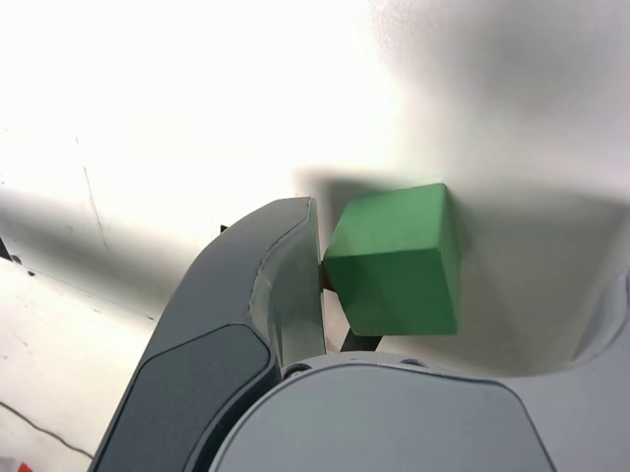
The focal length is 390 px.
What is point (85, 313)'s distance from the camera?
299mm

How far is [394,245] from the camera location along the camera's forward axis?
0.395 feet

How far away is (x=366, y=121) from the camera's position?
5.47 inches

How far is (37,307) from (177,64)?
0.277 meters

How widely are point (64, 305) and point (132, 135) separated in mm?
197

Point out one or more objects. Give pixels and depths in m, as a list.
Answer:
- green cube [396,261]: 0.119 m

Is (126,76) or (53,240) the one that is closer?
(126,76)

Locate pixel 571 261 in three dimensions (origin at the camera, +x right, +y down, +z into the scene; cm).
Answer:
(10.0, 0.9, 14.7)

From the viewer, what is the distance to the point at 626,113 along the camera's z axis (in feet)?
0.370

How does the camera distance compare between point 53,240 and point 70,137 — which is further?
point 53,240

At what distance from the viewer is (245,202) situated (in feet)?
0.590

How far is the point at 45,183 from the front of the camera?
21.7 cm

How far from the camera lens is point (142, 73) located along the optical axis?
6.12 inches

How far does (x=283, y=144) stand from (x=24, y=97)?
133 millimetres

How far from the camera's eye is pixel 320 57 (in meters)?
0.130

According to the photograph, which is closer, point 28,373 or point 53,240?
point 53,240

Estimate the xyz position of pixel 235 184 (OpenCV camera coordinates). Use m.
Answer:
(-0.035, -0.024, 0.176)

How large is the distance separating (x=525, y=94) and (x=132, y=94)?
0.495 feet
